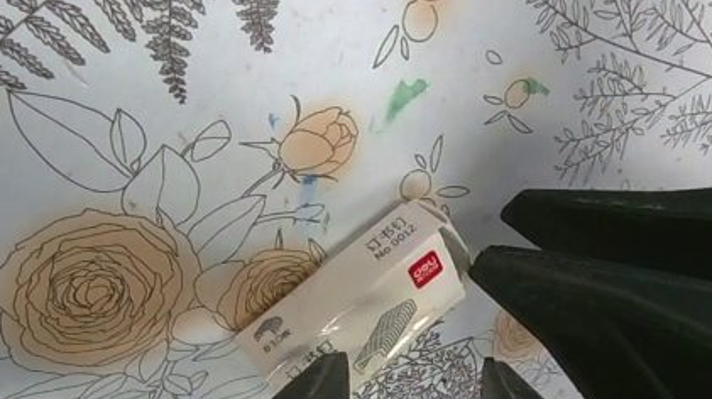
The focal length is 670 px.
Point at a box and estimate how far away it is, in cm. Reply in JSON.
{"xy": [386, 288], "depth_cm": 16.1}
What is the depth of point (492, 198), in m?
0.19
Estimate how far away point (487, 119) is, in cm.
17.4
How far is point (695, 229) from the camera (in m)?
0.16
